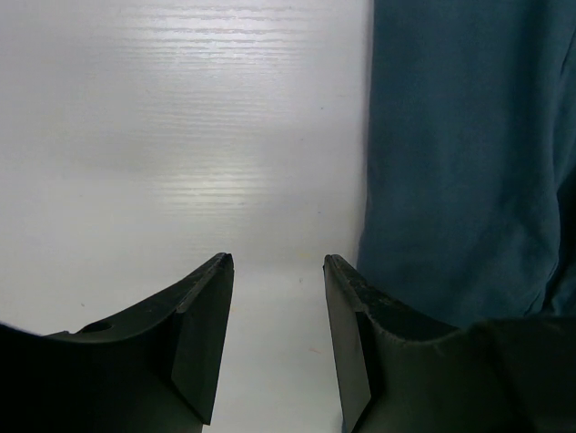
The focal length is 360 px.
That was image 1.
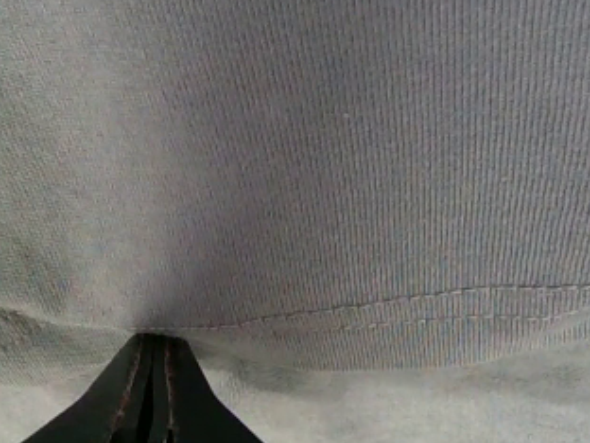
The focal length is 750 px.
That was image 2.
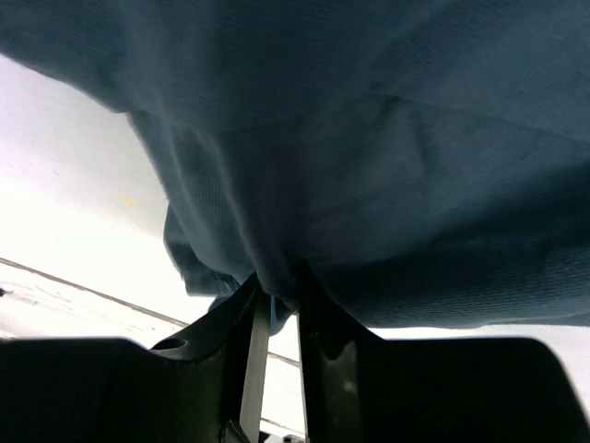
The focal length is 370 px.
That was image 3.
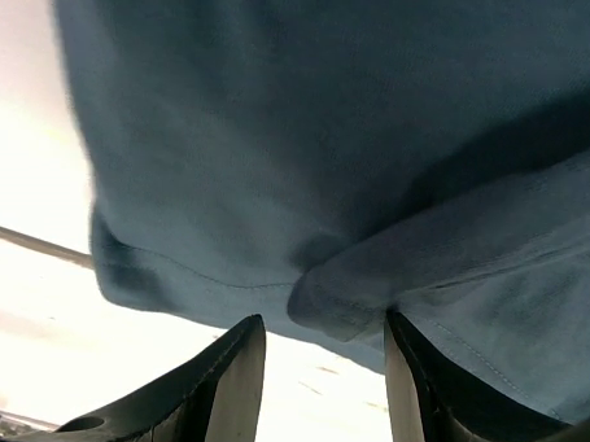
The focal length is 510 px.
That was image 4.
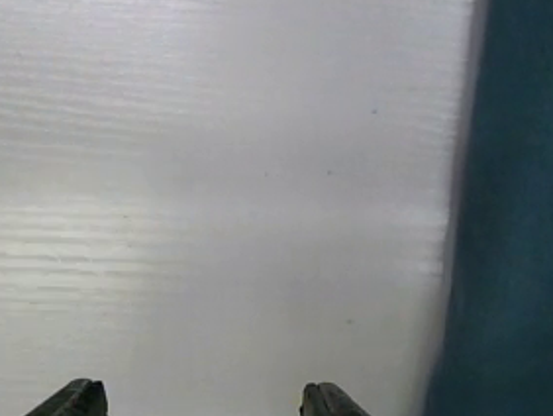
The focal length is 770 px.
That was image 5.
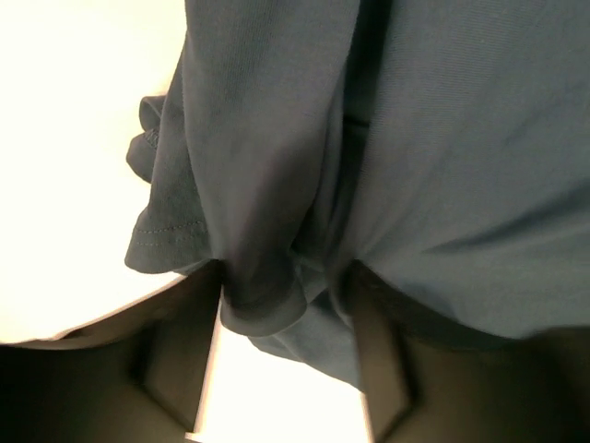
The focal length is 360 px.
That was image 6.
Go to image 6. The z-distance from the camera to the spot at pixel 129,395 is seven centimetres.
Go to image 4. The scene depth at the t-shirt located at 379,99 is ten centimetres.
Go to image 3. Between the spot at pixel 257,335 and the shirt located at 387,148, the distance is six centimetres.
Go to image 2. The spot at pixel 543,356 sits thirteen centimetres from the camera.
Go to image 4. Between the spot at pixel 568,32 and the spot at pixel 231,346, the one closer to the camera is the spot at pixel 568,32.
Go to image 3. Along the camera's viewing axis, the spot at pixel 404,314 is thirteen centimetres out.
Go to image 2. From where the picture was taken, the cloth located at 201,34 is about nine centimetres away.
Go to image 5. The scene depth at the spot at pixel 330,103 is twenty-two centimetres.
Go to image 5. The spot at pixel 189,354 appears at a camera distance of twenty-four centimetres.
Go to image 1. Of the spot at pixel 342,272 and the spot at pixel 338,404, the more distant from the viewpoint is the spot at pixel 338,404.
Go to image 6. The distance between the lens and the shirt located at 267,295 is fifteen centimetres.
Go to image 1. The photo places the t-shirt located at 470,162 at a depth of twenty centimetres.
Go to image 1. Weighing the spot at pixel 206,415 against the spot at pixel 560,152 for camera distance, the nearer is the spot at pixel 206,415.
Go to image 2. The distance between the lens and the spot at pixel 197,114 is ten centimetres.
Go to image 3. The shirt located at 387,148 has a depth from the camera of nine centimetres.
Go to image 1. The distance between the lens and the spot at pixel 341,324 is ten centimetres.
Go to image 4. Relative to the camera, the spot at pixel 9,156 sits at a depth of sixteen centimetres.
